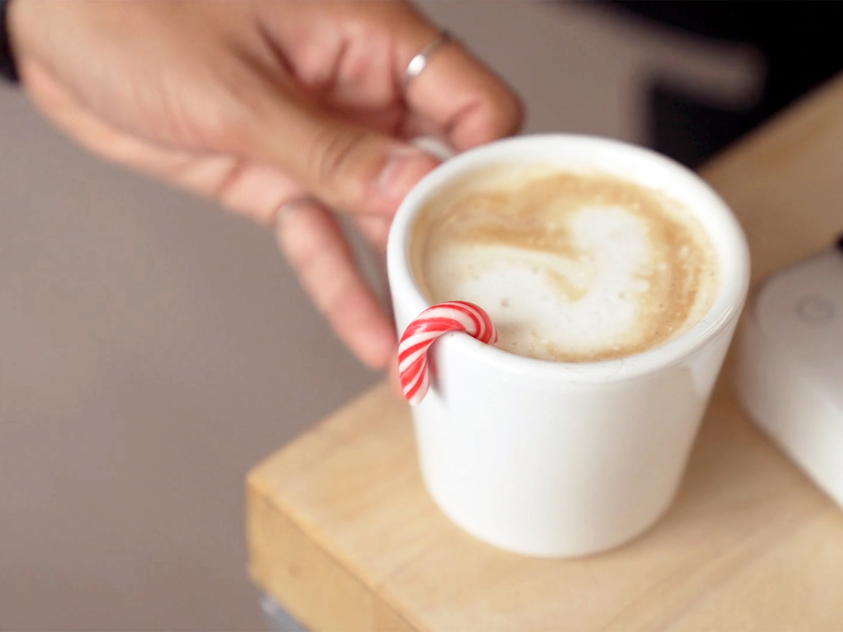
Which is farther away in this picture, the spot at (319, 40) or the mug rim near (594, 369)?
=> the spot at (319, 40)
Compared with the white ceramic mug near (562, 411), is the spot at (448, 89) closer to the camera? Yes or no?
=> no
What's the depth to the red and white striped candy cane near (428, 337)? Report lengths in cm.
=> roughly 32.0 cm
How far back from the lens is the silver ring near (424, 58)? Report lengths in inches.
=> roughly 17.6 in
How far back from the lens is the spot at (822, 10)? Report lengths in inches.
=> roughly 24.1 in
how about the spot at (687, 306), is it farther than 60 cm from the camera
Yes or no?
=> no
